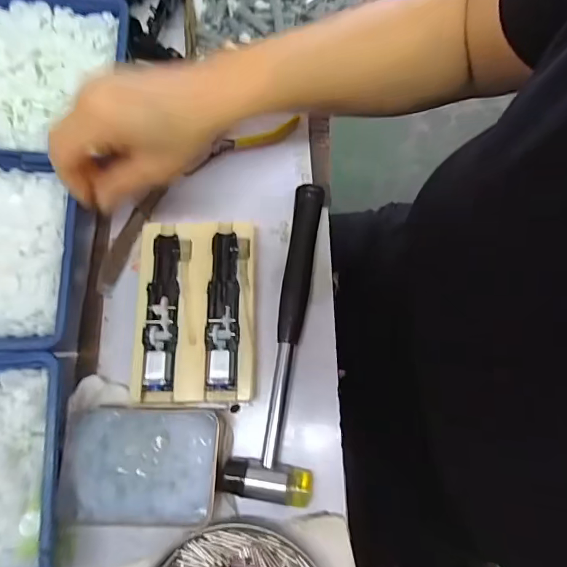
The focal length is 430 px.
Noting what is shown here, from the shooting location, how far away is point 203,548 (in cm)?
28.2

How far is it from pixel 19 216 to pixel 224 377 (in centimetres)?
18.8

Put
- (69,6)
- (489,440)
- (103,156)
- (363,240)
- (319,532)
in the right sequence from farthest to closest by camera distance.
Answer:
(363,240) > (489,440) > (69,6) > (319,532) > (103,156)

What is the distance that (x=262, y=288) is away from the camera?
1.141 feet

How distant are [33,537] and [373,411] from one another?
287mm

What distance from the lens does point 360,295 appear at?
461 millimetres

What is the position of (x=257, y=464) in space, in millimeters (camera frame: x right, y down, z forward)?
(-18, 125, 298)

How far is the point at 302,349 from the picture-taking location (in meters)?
0.331

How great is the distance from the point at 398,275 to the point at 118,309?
281 millimetres

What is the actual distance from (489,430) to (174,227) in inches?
13.08

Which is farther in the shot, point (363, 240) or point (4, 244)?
point (363, 240)

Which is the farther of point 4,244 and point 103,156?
point 4,244

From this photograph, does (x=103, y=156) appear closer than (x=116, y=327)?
Yes

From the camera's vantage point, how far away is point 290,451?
1.019 ft

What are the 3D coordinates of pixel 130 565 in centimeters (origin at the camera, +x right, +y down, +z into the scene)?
(-10.5, 19.3, 29.5)

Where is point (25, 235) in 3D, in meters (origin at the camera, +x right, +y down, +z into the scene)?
(-0.186, -0.034, 0.310)

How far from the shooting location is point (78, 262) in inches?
13.72

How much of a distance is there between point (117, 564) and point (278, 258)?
0.247 meters

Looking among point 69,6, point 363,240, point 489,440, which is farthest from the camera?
point 363,240

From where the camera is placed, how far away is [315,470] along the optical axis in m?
0.308

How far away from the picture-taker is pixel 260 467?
296 mm

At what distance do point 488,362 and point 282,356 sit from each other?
22.3 cm

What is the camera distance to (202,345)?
12.38 inches
